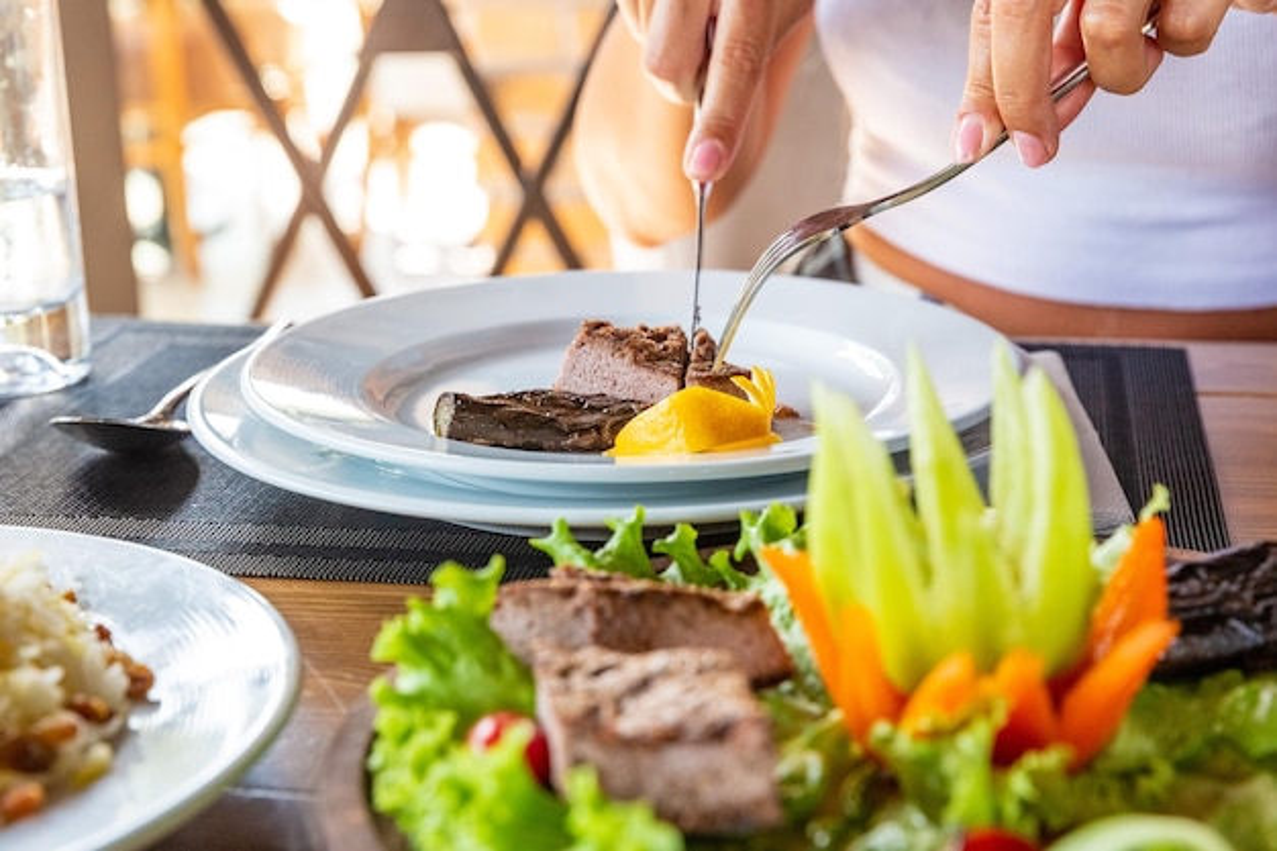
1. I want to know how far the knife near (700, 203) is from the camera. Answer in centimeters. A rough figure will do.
about 84 cm
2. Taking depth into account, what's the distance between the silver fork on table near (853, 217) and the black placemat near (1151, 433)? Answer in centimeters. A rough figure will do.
about 12 cm
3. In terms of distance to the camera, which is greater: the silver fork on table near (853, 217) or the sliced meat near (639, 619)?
the silver fork on table
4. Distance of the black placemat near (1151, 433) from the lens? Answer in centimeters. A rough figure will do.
about 78 cm
